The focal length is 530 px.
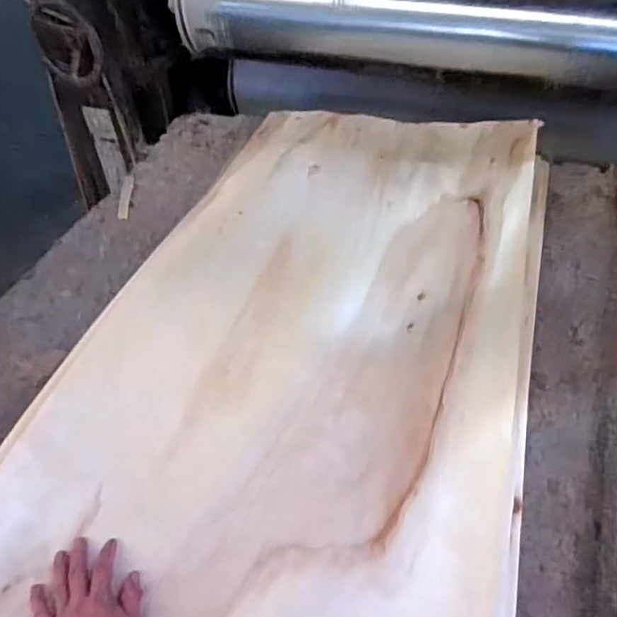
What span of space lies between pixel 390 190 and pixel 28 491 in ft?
2.63

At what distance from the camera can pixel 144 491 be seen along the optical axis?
2.150 feet

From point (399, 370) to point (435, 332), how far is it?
9.2 cm

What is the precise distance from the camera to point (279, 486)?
63.3cm

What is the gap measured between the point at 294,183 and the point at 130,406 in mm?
566

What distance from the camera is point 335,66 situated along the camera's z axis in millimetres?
1355

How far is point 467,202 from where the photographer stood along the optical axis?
1022 millimetres

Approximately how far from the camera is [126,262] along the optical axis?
105.6 cm

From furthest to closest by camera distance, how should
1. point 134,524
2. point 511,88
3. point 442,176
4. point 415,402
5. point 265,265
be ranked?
1. point 511,88
2. point 442,176
3. point 265,265
4. point 415,402
5. point 134,524

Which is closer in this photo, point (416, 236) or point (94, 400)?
point (94, 400)

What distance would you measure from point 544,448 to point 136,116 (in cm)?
117.7

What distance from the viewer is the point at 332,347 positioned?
0.80 meters

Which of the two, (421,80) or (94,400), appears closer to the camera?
(94,400)

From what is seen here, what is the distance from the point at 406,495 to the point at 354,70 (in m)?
1.07

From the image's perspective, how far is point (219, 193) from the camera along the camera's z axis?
3.648 feet

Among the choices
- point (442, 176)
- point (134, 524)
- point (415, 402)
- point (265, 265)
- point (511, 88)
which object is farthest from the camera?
point (511, 88)

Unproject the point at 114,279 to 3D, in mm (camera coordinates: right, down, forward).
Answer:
(-354, -44, 1021)

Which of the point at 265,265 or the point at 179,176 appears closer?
the point at 265,265

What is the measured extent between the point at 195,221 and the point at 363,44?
58.8 centimetres

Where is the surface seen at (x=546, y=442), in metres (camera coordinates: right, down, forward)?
(0.339, 0.192, 0.717)

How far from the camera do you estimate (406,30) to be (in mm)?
1233

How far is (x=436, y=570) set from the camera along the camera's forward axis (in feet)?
1.76

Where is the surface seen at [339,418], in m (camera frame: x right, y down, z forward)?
(0.042, 0.152, 0.702)
